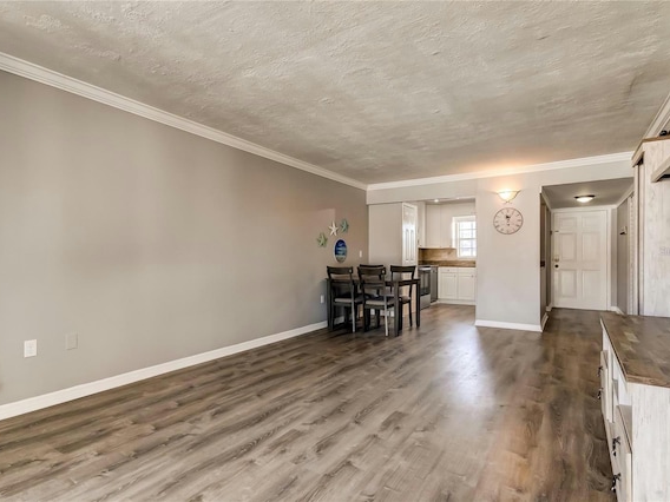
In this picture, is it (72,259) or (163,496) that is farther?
(72,259)

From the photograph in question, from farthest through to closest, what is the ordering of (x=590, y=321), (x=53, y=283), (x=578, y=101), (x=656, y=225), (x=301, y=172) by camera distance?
(x=590, y=321), (x=301, y=172), (x=578, y=101), (x=53, y=283), (x=656, y=225)

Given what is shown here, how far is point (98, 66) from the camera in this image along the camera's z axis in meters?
2.62

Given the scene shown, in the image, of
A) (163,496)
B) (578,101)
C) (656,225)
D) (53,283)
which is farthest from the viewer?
(578,101)

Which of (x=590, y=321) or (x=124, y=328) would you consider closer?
(x=124, y=328)

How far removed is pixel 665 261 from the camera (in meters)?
2.25

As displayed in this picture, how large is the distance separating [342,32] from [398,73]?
2.17ft

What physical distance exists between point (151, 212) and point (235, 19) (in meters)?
2.00

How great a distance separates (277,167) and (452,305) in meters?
5.28

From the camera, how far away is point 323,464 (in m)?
2.00

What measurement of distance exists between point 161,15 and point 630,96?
3.61 meters

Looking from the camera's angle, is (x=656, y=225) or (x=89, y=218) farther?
(x=89, y=218)

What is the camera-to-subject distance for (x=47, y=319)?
271cm

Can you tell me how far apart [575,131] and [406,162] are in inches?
80.0

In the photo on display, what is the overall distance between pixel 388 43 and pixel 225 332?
129 inches

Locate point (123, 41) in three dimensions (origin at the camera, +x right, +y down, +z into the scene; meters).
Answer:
(-1.34, -1.33, 2.31)

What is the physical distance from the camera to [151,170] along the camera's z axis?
3426 millimetres

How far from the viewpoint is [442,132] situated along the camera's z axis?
159 inches

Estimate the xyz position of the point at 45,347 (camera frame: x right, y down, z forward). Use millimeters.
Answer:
(-2158, 716, 2697)

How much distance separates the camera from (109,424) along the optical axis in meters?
2.44

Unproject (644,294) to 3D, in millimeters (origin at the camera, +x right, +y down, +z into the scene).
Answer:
(1916, 267, 2328)

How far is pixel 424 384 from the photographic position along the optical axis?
10.6 feet

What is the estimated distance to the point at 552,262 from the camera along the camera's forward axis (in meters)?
7.90
